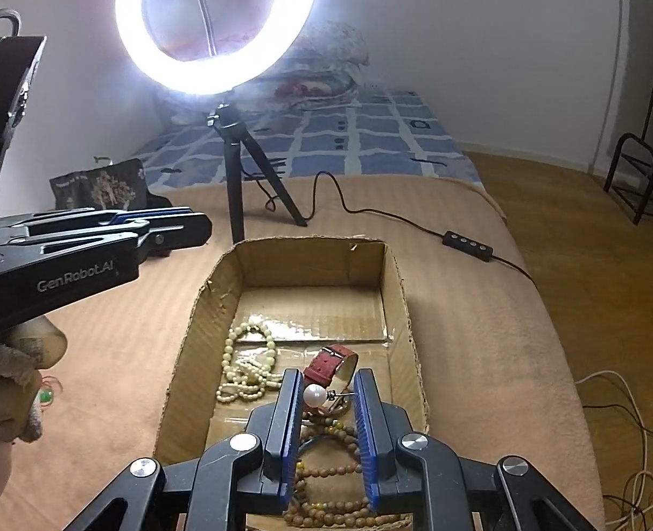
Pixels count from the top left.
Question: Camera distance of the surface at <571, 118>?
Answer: approximately 1300 mm

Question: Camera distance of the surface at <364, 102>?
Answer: approximately 1123 mm

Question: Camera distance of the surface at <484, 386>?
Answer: approximately 263 mm

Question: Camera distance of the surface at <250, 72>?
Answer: approximately 307 mm

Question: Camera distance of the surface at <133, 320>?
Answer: approximately 348 mm

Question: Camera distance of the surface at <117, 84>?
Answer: approximately 803 mm

